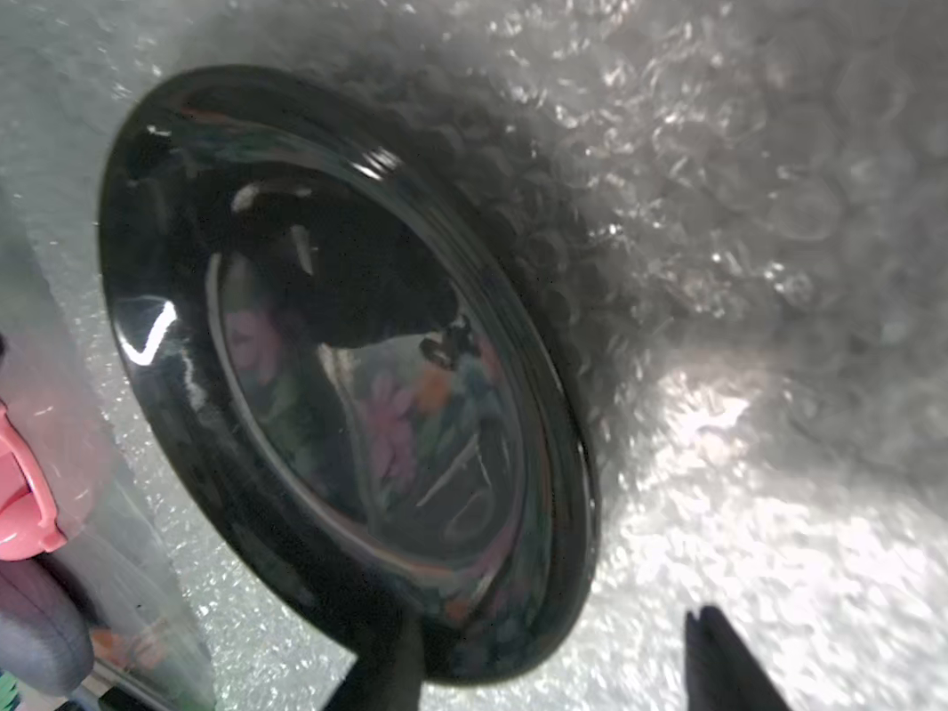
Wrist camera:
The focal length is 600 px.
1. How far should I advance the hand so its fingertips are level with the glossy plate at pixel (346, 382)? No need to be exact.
~5 cm
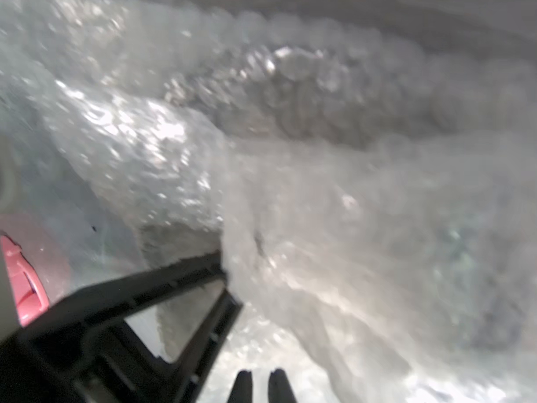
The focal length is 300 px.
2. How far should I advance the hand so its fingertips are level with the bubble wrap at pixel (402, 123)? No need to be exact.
~3 cm
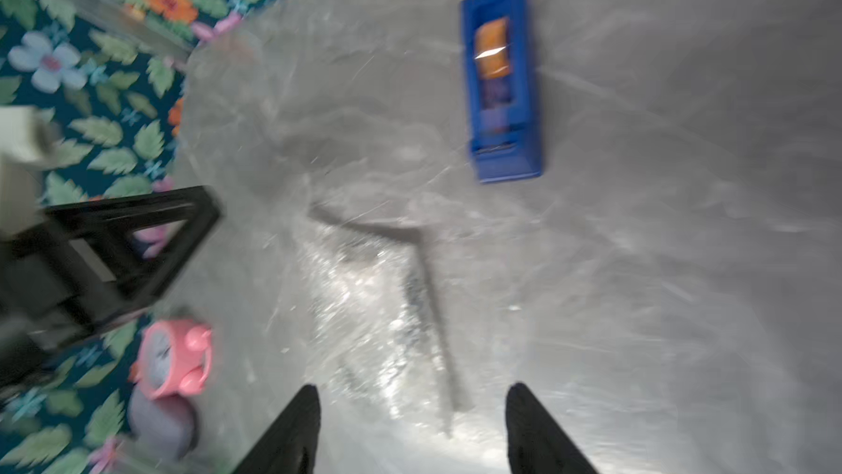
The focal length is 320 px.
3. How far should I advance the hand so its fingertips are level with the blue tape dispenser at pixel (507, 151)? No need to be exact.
~20 cm
